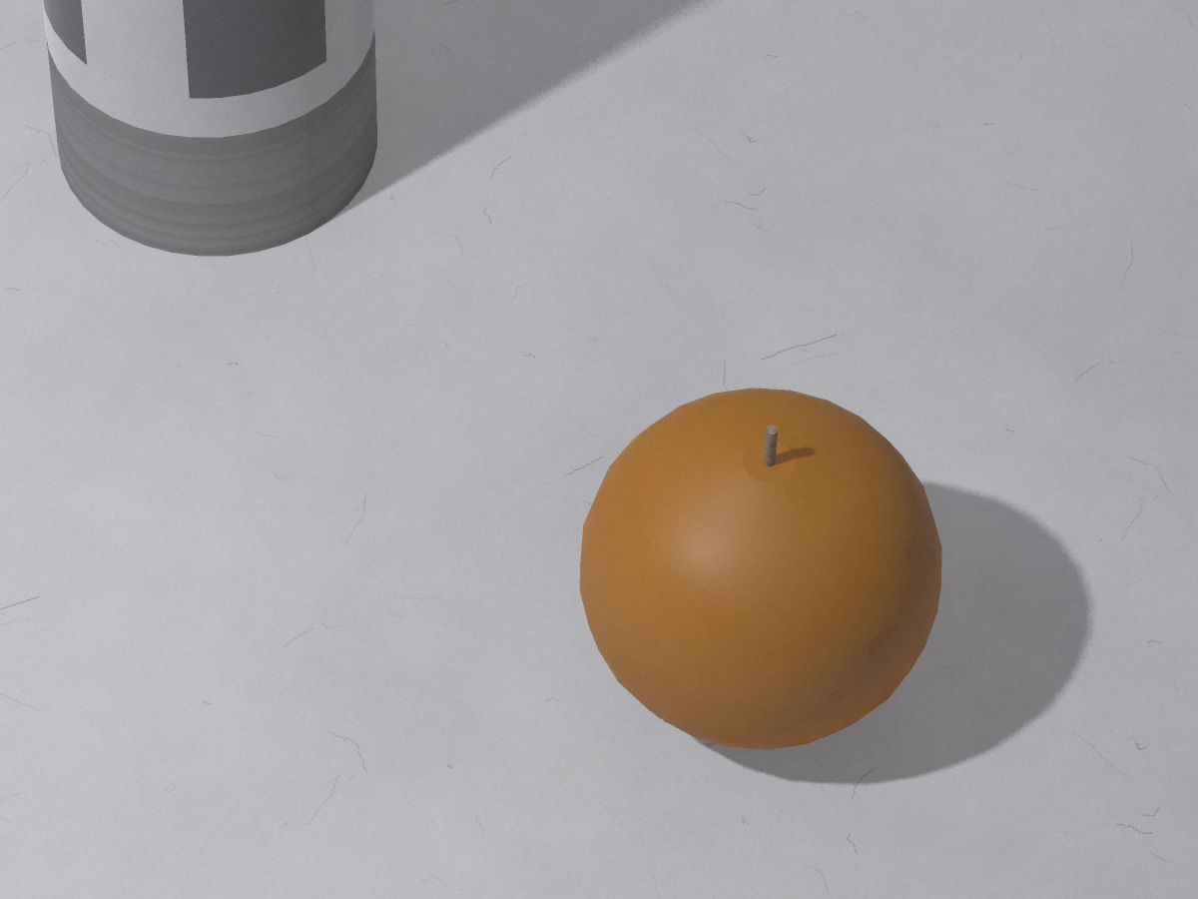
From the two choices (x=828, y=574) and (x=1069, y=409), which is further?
(x=1069, y=409)

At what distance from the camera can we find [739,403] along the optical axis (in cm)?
92.4

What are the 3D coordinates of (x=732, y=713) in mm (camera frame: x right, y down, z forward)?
(27, 54, 912)

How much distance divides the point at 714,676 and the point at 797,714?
0.020m

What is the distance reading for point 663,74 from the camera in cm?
107.6

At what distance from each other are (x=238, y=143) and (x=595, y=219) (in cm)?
9.1

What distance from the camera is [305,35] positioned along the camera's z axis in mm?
991

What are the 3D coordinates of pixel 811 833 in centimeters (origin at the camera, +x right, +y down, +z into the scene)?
(4.5, 8.1, 93.5)

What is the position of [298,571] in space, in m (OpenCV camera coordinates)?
(-0.066, 0.027, 0.976)

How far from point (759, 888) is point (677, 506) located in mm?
84

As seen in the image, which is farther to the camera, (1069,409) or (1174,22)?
(1174,22)

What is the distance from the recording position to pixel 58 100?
1.028 metres

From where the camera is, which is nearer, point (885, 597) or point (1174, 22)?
point (885, 597)

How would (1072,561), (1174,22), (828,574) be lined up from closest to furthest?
(828,574)
(1072,561)
(1174,22)

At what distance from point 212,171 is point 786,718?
0.200m

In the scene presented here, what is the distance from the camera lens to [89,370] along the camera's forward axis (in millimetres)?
1012

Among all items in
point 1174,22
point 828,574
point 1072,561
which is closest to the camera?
point 828,574

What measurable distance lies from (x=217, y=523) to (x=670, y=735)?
0.376 ft

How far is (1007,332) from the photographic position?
102.6 cm

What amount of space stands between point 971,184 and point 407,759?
0.213 metres

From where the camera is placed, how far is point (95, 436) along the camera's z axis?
3.280 feet

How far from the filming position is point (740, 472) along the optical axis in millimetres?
906

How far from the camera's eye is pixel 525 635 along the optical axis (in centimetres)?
96.6
